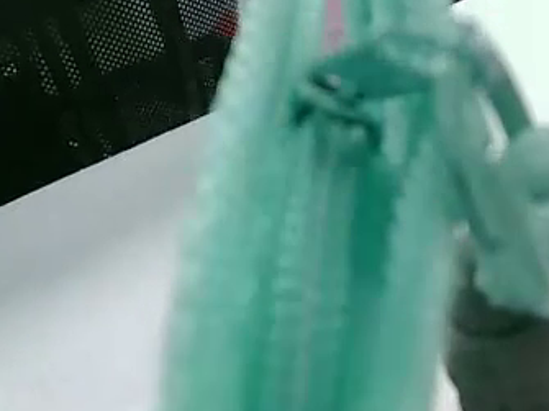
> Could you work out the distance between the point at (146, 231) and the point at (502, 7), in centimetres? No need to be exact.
~33 centimetres
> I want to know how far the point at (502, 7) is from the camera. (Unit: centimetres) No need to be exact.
~57 centimetres
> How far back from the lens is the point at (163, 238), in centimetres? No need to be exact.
~42 centimetres
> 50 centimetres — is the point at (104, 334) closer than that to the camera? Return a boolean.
true
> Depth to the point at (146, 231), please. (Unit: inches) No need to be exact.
~17 inches
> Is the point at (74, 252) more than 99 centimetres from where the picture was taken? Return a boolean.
false
